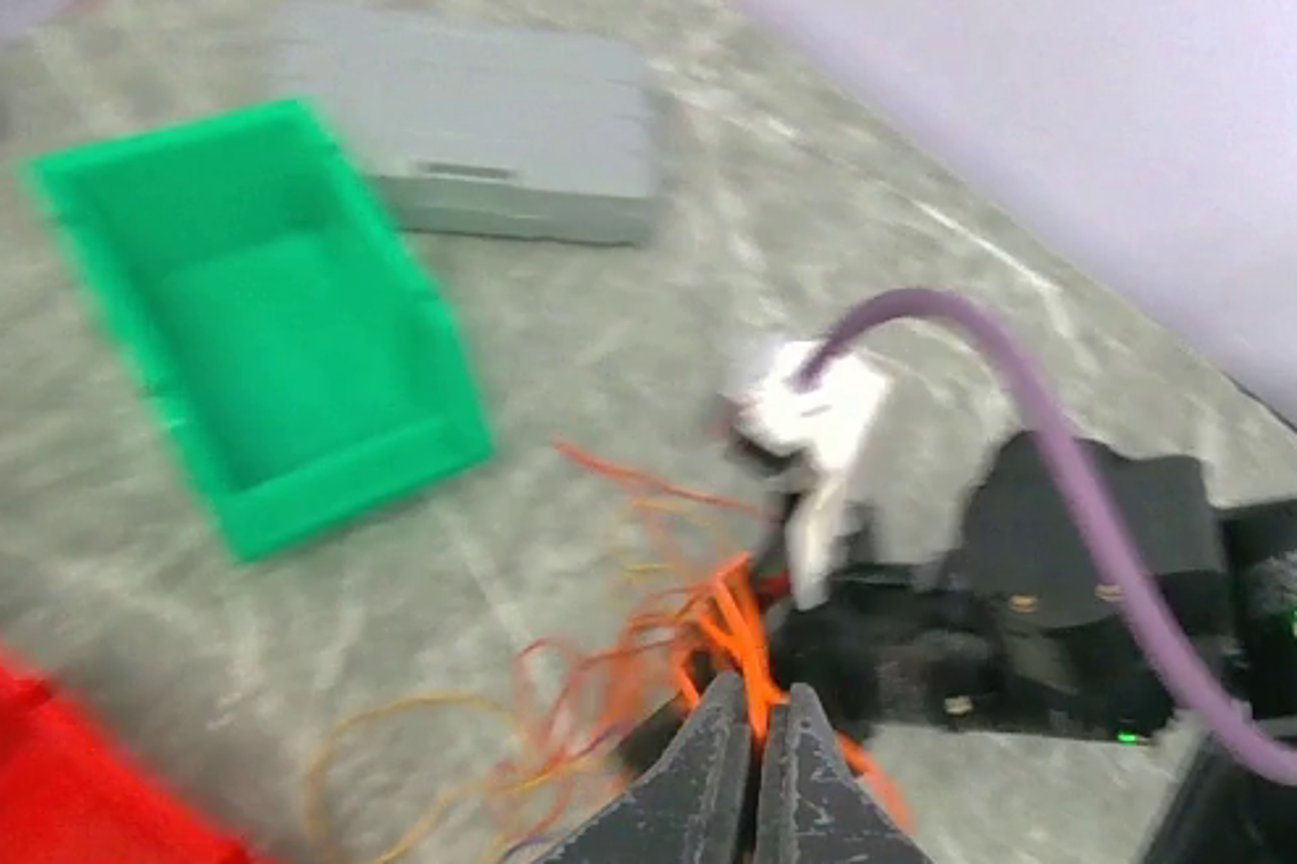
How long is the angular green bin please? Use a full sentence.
Measured end to end, the angular green bin is approximately 18.3 cm.

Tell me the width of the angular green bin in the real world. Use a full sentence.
The width of the angular green bin is 11.9 cm.

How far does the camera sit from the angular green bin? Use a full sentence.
The angular green bin lies at roughly 54.6 cm from the camera.

